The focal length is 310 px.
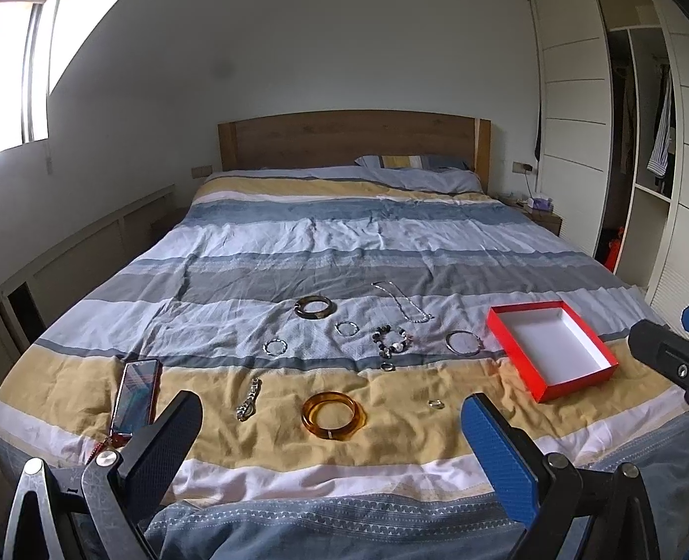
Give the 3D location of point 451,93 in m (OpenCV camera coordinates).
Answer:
(0.746, -1.310, 1.744)

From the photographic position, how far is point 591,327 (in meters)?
0.507

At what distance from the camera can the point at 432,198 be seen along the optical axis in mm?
1518

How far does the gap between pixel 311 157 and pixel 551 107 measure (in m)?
1.846

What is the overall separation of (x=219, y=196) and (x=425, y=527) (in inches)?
62.87

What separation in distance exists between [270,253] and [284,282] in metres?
0.198

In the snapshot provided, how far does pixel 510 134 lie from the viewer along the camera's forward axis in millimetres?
1853

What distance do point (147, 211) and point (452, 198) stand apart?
1909 millimetres

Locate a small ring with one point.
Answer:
(435, 404)

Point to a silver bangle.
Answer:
(464, 343)

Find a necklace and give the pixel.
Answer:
(402,303)

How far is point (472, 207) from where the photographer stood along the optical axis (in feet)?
4.575

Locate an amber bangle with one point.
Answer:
(333,415)

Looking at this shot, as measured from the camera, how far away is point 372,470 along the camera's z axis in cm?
29.5

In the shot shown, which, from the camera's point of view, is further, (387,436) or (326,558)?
(387,436)

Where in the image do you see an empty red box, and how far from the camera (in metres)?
(551,347), 0.470 metres

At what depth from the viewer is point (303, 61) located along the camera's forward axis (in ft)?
5.428

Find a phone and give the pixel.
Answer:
(136,394)

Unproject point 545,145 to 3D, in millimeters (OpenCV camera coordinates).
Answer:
(1535, -1058, 1801)

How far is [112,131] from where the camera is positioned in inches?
48.02

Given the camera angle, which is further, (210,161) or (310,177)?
(210,161)

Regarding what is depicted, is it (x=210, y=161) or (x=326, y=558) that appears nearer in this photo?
(x=326, y=558)

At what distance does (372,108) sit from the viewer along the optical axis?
1.814 meters
